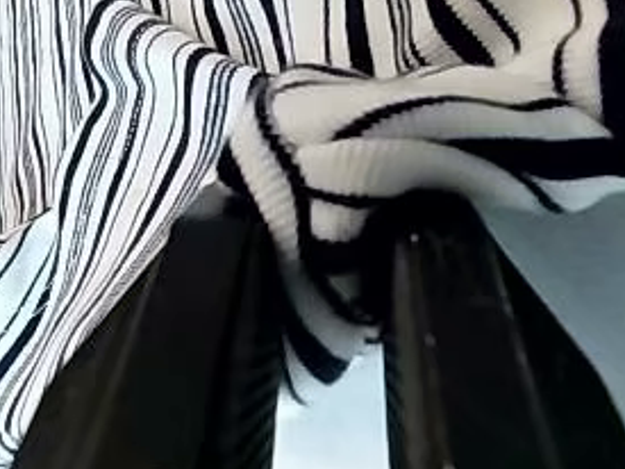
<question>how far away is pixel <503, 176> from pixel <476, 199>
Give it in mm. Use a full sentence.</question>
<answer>The 3D distance between pixel <476, 199> and pixel <503, 176> comes to 4 mm.</answer>
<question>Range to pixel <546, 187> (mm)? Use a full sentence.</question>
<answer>Pixel <546, 187> is at a depth of 74 mm.</answer>
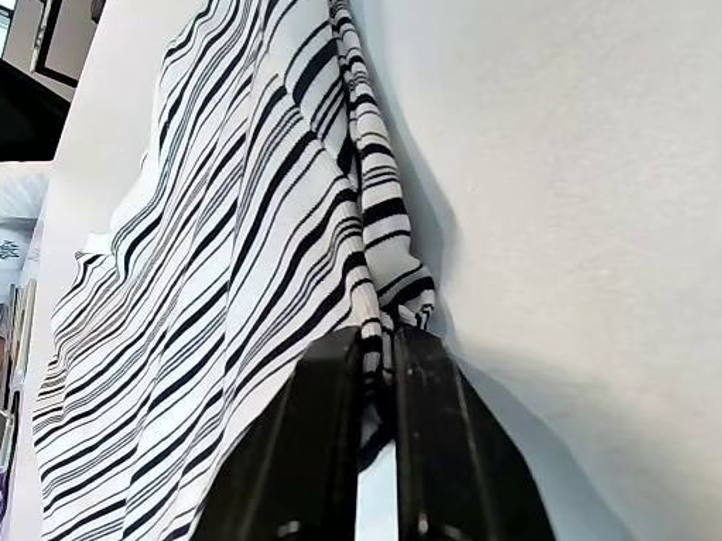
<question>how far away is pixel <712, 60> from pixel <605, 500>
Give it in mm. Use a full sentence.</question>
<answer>The 3D distance between pixel <605, 500> and pixel <712, 60> comes to 80 mm.</answer>
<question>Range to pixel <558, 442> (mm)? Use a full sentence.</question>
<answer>Pixel <558, 442> is at a depth of 77 mm.</answer>
